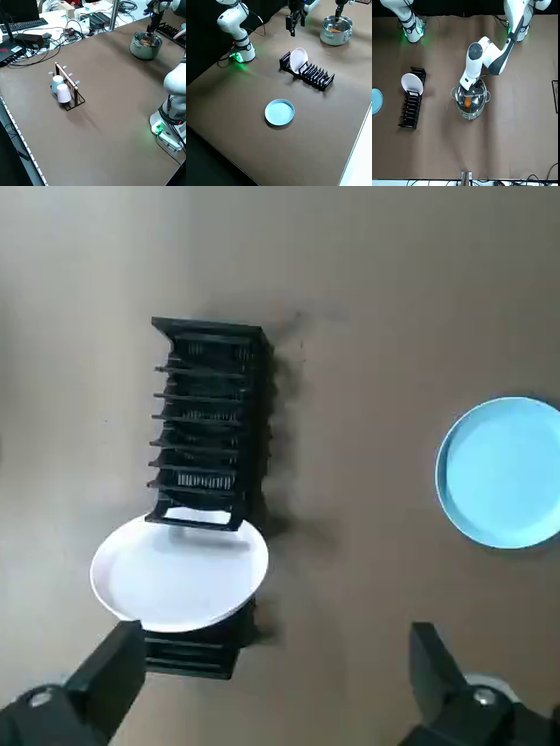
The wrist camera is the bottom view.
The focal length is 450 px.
Find out if the white plate near <180, 573> is farther than 30 cm from the camera
True or false?
True.

What's the as-the-crow-flies distance from the white plate near <180, 573> to pixel <440, 697>, in centimetres? Reply in plain English.
My estimate is 42.8 cm.

Tell me whether pixel <102, 592> is closer to the camera than the black rack near <209, 409>. True or false?
True.

